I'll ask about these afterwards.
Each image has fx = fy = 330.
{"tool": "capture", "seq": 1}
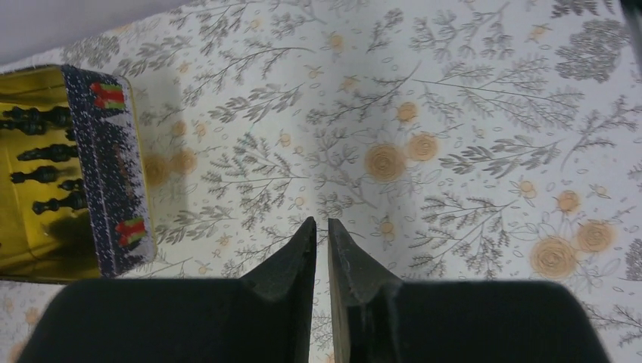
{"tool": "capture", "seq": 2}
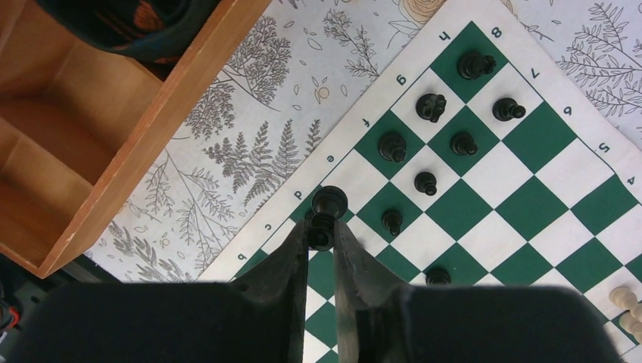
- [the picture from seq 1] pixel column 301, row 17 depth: 13.8 inches
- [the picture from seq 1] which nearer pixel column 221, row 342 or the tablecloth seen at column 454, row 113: Pixel column 221, row 342
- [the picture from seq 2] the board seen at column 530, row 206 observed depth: 9.6 inches
